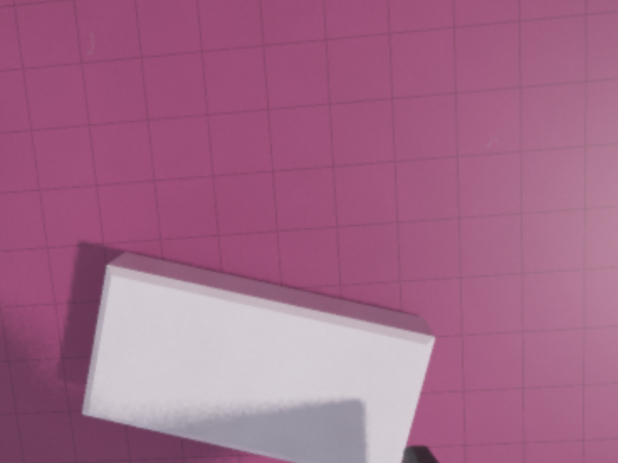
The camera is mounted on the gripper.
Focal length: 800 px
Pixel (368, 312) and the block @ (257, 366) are 2.5 centimeters apart.
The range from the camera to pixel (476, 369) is 16.8 centimeters.
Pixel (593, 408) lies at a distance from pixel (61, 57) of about 13.0 centimeters.
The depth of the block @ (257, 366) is 15.0 centimeters.
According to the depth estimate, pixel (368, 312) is 15.8 centimeters from the camera.
